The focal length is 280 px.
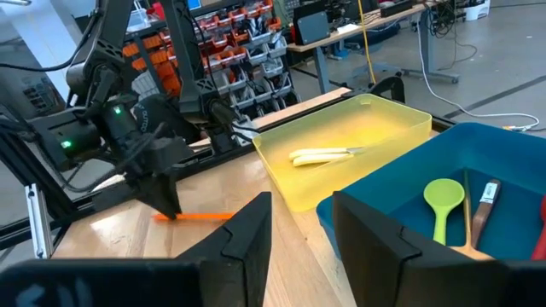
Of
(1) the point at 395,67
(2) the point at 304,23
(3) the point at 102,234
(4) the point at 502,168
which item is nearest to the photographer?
(4) the point at 502,168

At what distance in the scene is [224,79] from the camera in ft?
6.992

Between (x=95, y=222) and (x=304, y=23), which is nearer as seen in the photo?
(x=95, y=222)

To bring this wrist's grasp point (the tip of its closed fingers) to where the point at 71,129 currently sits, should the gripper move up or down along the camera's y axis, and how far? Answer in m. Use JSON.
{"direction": "up", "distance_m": 0.054}

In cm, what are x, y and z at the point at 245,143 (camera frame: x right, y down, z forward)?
(-6.6, -2.5, 62.6)

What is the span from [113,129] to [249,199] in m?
0.236

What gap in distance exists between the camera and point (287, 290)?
0.305 metres

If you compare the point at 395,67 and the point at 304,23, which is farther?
the point at 395,67

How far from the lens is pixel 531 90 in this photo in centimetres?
207.8

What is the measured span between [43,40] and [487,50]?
19.891ft

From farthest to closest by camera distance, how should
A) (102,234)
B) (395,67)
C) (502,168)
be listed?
(395,67)
(102,234)
(502,168)

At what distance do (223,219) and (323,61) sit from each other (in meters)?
2.271

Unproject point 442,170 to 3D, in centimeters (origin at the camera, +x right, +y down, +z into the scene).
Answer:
(23.0, 2.1, 37.2)

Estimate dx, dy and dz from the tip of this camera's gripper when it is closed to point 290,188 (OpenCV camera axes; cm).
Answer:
(1.2, 2.8, 27.7)

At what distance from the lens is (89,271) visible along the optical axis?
34mm

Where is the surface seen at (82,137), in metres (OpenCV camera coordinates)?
(-0.266, -0.024, 0.376)

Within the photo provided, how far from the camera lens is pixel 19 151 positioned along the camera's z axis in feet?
1.607

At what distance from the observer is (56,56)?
167.84 inches

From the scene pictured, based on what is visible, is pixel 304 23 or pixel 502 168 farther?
pixel 304 23

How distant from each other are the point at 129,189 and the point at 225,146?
239 mm

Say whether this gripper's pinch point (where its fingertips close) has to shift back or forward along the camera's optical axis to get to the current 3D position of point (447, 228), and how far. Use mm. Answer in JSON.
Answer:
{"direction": "forward", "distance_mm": 204}

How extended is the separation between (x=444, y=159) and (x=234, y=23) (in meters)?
1.911

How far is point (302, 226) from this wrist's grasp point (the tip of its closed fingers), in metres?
0.288

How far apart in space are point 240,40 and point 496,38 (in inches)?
127.21

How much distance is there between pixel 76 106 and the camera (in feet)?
1.310

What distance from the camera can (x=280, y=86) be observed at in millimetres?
2219

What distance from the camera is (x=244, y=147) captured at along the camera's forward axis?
618mm
